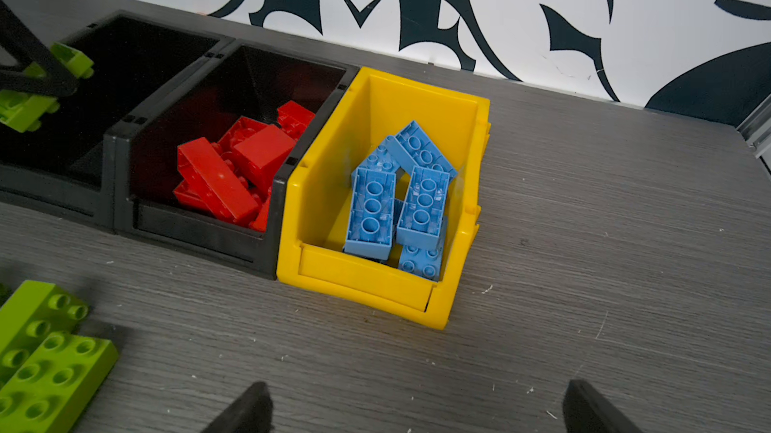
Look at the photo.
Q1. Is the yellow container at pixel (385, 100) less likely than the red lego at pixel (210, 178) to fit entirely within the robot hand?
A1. Yes.

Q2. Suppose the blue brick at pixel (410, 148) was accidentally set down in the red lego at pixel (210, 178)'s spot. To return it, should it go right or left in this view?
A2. Right.

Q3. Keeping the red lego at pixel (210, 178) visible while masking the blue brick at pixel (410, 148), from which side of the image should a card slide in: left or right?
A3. Right.

